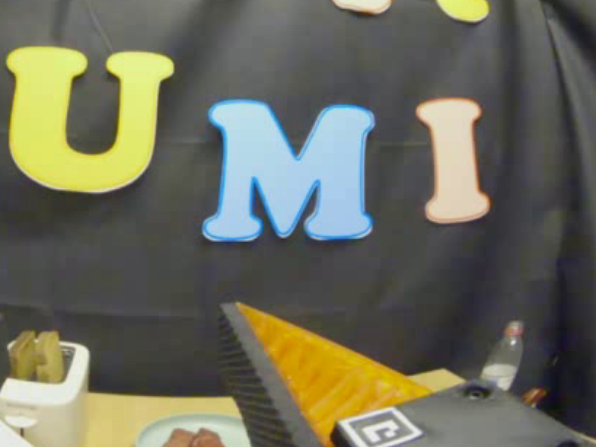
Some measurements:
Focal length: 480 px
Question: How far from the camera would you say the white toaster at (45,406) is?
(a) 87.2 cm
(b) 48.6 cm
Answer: b

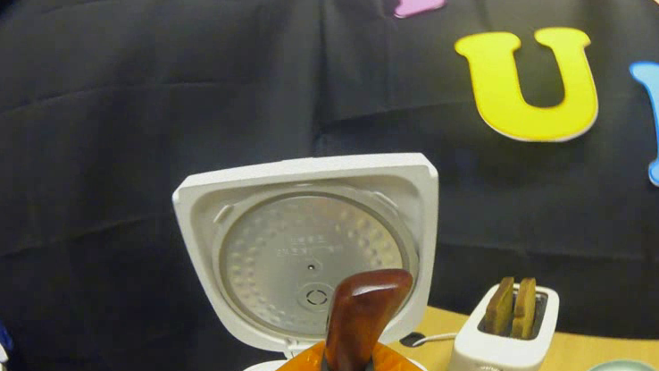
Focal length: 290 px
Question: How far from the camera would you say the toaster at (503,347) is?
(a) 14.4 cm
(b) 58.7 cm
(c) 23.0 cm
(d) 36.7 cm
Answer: c

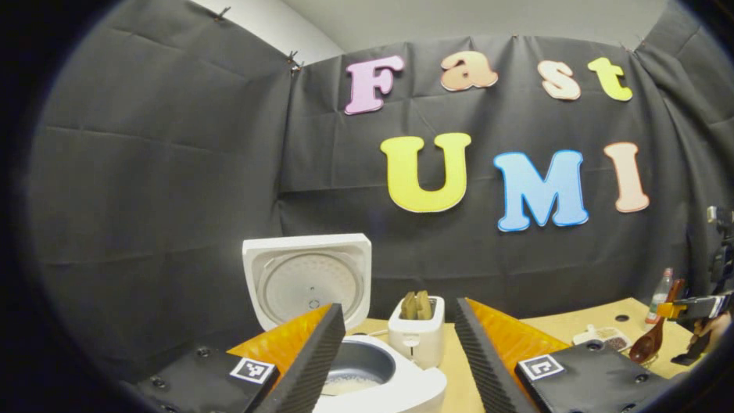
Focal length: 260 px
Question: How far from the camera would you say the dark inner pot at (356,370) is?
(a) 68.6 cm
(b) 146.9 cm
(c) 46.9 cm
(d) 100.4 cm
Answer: c

